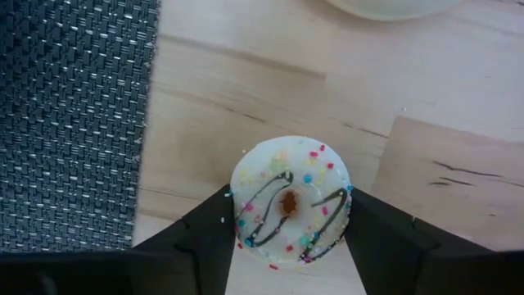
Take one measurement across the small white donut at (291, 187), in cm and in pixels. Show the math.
Real span ~ 4.6 cm
Opposite edges: (284, 136), (301, 264)
Apparent span = sqrt((301 - 284)**2 + (264 - 136)**2) = 129 px
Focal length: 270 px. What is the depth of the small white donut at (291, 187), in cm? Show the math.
Depth = focal length * real span / apparent span = 270 * 4.6 / 129 = 9.6 cm
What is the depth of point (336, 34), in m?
0.103
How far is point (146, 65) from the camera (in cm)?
10.0
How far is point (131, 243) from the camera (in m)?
0.119
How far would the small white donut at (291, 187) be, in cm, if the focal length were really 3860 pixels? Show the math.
Depth = focal length * real span / apparent span = 3860 * 4.6 / 129 = 137.6 cm
